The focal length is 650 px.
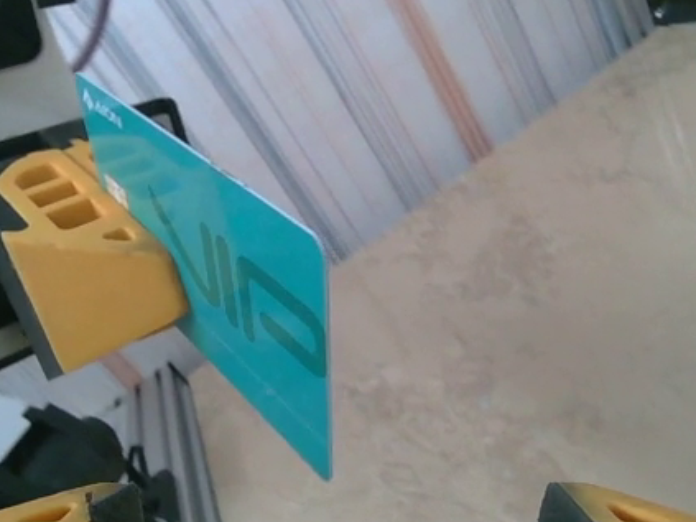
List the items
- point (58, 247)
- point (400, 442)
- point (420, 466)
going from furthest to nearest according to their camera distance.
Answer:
point (400, 442) > point (420, 466) > point (58, 247)

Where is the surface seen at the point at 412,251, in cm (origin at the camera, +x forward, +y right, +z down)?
(68.7, 6.7, -1.0)

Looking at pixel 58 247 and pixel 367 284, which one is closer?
pixel 58 247

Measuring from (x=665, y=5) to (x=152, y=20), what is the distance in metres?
2.827

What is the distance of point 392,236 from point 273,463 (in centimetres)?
31.2

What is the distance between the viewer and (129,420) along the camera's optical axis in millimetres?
722

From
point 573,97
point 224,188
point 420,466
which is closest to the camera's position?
point 224,188

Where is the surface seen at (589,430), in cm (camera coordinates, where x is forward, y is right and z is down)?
(38.9, 14.6, 10.2)

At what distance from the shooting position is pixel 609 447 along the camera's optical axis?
373mm

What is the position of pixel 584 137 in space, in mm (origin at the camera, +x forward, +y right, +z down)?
(684, 247, -128)

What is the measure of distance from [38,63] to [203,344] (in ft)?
0.329

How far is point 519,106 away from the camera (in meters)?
0.839

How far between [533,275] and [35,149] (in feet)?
1.421

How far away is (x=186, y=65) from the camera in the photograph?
2.308 feet

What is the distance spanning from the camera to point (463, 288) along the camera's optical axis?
579 millimetres

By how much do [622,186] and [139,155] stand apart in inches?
20.88

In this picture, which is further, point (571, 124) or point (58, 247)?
point (571, 124)

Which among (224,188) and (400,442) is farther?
(400,442)

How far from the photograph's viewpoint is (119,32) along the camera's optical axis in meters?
0.672

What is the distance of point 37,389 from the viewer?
75.3cm

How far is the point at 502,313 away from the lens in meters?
0.523

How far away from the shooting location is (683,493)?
328 millimetres

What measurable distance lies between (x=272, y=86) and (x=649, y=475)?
0.560 meters
